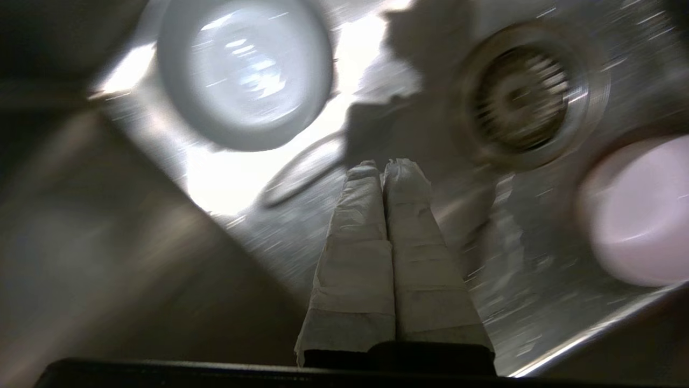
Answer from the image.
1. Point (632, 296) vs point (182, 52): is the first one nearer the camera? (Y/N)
N
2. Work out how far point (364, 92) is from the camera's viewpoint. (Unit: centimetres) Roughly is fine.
29 cm
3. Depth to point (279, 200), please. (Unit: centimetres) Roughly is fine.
31 cm
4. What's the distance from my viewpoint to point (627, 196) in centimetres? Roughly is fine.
29 cm
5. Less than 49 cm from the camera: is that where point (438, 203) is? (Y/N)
Y
